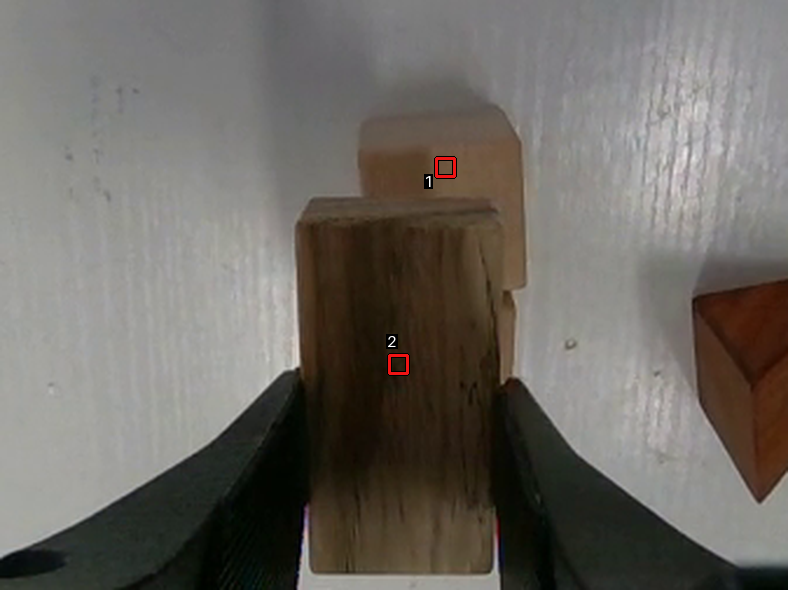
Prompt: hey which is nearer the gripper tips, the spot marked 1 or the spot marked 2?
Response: the spot marked 2

